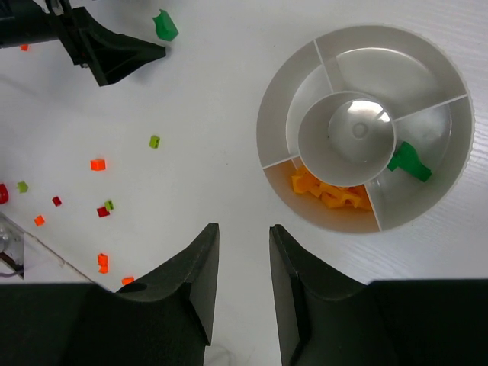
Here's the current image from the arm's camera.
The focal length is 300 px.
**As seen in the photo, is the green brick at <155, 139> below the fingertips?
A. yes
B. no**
B.

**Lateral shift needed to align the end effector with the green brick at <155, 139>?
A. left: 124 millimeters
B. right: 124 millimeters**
A.

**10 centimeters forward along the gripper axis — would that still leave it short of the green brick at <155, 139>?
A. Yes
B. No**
A.

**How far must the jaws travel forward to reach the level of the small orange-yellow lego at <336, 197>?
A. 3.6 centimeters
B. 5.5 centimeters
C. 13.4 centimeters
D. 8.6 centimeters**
D.

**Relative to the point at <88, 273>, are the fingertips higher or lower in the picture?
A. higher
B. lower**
A.

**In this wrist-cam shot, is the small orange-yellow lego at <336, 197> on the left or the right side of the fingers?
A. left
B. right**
B.

